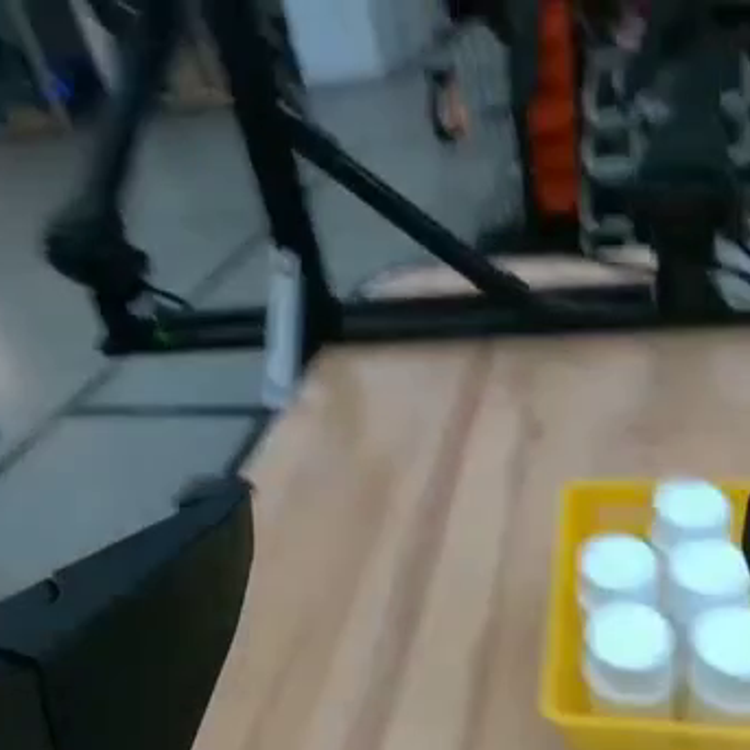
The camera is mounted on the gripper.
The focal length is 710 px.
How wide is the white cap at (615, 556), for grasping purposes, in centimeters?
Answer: Best guess: 3.5 centimeters.
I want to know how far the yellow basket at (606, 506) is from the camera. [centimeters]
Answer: Maybe 40.6 centimeters.
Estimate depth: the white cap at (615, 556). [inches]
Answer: Approximately 13.4 inches.
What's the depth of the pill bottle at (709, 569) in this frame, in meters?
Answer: About 0.325 meters.
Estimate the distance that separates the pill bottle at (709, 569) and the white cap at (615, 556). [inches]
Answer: Looks like 1.7 inches.
